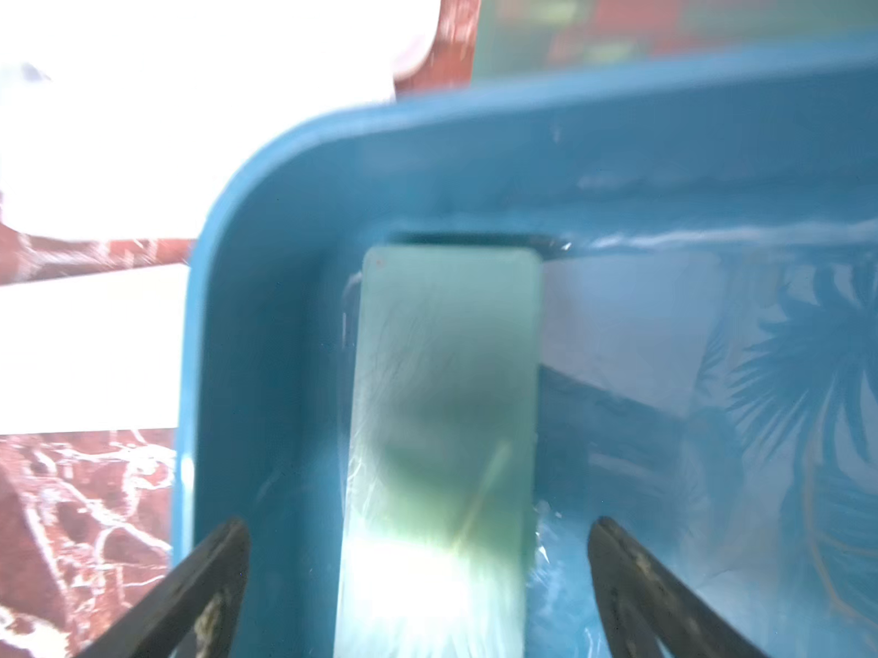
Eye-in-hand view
<question>Depth reading at the teal bin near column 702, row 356 (cm)? Use a full sentence.</question>
<answer>Seen from the camera, the teal bin lies at a depth of 14.6 centimetres.</answer>
<question>Gripper-to-teal bin alignment offset, please. (Unit: cm) Use a full sentence.</question>
<answer>The lateral and vertical move bringing the gripper in line with the teal bin is 11.2 centimetres right and 1.3 centimetres up.</answer>
